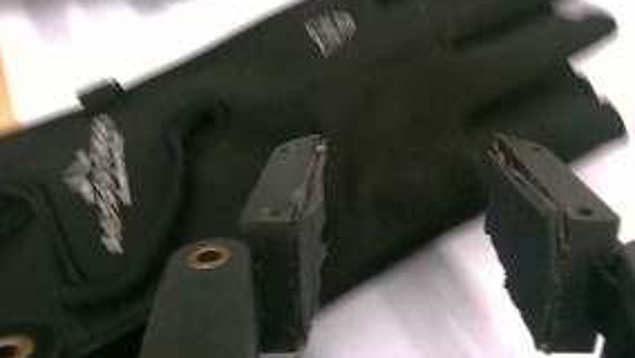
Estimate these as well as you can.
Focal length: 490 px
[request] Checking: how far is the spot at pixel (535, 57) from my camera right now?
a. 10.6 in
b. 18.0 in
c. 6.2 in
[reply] c
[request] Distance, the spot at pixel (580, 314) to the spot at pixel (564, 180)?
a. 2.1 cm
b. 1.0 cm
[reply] a
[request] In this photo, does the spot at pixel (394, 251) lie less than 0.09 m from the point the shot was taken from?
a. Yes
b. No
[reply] b
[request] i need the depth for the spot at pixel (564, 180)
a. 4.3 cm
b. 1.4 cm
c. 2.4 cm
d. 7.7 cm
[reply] d
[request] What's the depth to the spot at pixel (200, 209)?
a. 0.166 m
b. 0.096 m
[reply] a
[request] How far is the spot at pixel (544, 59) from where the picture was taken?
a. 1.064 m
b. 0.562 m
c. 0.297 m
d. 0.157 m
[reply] d
